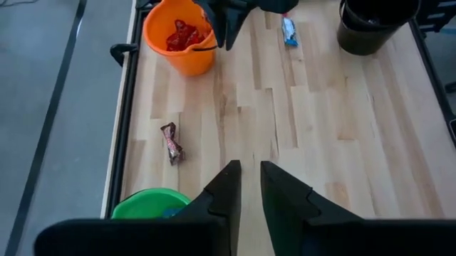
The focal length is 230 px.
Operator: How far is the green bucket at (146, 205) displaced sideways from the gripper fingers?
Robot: Left: 161 millimetres.
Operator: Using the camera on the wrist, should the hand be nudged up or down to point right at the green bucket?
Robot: Down.
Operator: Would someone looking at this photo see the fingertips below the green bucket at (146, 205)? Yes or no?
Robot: No.
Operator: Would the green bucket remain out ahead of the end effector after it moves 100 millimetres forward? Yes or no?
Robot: Yes.
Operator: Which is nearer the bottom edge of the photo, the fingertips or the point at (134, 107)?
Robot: The fingertips.
